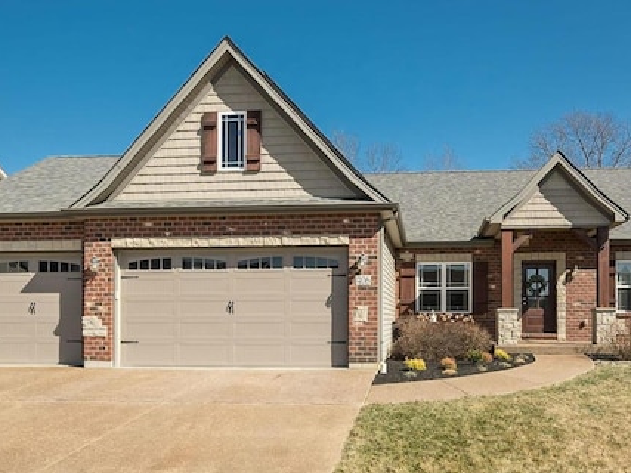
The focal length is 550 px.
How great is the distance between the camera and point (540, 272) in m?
16.4

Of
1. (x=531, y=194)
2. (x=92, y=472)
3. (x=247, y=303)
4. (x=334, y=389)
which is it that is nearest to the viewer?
(x=92, y=472)

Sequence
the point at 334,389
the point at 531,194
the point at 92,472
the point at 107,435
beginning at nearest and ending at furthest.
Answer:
1. the point at 92,472
2. the point at 107,435
3. the point at 334,389
4. the point at 531,194

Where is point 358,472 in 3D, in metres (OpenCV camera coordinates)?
(0.47, 2.56, 5.90)

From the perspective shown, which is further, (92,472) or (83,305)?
(83,305)

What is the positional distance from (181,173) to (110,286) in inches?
115

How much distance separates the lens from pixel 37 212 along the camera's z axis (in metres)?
13.4

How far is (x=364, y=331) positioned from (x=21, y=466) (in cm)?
647

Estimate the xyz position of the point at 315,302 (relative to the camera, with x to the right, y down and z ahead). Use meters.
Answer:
(0.02, 1.41, 11.79)

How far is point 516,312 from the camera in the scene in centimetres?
1463

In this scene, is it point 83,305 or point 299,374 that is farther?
point 83,305

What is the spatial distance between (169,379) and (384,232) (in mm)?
5656

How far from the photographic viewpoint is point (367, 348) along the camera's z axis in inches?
446

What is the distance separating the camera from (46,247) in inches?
534

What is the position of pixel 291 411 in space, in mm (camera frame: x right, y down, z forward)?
(-342, 2655, 8350)

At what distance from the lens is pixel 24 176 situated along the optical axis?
652 inches

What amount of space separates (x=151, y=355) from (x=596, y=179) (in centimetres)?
1653

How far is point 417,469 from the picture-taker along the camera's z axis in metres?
5.97

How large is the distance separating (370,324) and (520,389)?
3354 mm

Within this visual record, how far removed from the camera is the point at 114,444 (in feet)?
23.7

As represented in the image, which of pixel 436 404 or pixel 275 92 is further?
pixel 275 92

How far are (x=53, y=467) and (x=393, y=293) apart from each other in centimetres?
1115

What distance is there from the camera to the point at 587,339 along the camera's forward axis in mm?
15770
